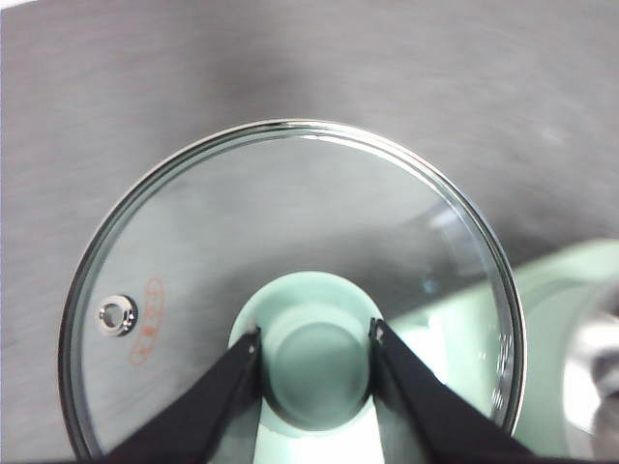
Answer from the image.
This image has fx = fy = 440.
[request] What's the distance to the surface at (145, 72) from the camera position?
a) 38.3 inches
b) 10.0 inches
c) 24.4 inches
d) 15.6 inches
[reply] d)
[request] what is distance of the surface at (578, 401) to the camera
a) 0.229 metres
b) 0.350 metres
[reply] a)
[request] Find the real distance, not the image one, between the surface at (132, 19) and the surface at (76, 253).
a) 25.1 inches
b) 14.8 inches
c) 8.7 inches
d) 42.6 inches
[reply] c)
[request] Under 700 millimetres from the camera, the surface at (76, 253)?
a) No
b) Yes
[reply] b)
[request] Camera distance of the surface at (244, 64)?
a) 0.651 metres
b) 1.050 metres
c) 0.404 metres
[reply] c)
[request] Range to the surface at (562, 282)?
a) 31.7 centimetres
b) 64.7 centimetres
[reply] a)
